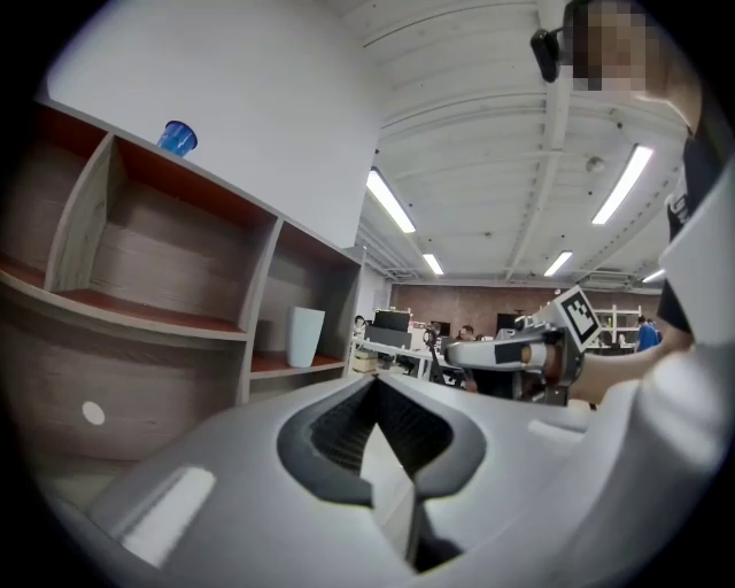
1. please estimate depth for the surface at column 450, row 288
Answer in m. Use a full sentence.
From where the picture was taken, the surface at column 450, row 288 is about 4.57 m away.
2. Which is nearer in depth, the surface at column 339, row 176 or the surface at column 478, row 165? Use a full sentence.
In this photo, of the surface at column 339, row 176 and the surface at column 478, row 165, the one closer to the camera is the surface at column 339, row 176.
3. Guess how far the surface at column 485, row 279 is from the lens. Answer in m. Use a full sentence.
From where the picture was taken, the surface at column 485, row 279 is about 4.13 m away.
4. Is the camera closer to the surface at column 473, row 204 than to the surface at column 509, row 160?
Nope
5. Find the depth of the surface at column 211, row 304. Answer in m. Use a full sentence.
Looking through the camera, the surface at column 211, row 304 is about 0.28 m away.
